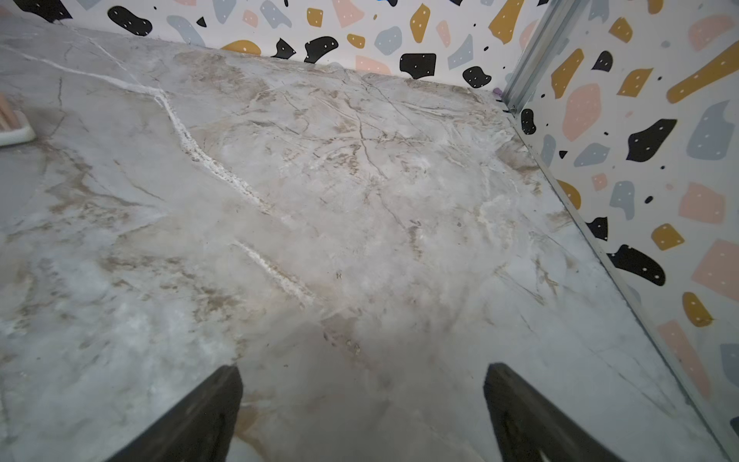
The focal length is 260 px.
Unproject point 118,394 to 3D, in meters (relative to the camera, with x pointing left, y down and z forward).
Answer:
(0.116, 0.073, 0.122)

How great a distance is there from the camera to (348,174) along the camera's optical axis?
0.773 ft

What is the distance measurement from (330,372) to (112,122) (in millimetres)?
272

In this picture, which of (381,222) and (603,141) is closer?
(381,222)

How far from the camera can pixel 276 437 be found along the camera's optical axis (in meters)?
0.12

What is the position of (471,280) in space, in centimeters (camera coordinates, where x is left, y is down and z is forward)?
(-7.9, 3.5, 19.0)

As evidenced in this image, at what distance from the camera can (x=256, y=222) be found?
0.623 feet

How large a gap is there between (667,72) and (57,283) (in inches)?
19.77

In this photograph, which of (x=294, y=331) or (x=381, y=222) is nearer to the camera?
(x=294, y=331)

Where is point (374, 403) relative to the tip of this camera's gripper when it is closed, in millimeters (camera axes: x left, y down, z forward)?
(-5, 35, 41)

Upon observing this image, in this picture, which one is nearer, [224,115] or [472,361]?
[472,361]

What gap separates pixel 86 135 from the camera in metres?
0.21

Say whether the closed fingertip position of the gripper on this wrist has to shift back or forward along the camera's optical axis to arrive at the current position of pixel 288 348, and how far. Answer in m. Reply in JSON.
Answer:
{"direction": "forward", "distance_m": 0.050}

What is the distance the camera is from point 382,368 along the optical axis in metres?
0.15

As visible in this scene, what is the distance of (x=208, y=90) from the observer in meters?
0.28

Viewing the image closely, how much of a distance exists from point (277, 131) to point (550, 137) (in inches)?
14.52

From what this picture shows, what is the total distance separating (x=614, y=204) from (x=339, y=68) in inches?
14.25

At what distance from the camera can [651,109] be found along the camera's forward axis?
0.840 feet

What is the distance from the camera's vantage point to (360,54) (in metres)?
0.38

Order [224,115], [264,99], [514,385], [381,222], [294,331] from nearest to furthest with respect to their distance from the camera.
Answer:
[514,385] < [294,331] < [381,222] < [224,115] < [264,99]

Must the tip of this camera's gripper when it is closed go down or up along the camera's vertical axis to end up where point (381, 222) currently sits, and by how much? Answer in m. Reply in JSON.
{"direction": "up", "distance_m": 0.056}

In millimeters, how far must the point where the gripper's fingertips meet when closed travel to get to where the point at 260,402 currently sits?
69

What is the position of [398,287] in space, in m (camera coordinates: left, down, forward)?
(-0.024, 0.037, 0.178)

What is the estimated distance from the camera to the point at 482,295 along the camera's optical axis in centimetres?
18.5

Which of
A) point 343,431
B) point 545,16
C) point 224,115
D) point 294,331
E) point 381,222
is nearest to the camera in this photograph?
point 343,431

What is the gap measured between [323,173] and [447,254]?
0.12 metres

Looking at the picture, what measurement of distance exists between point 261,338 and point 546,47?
1.594 ft
